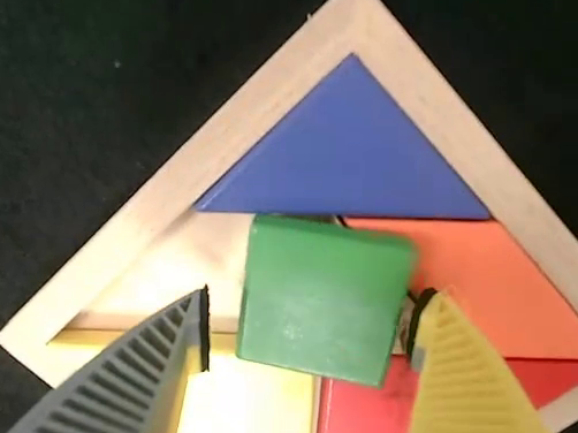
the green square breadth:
4.1 cm
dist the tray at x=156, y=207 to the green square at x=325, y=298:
5.1 cm
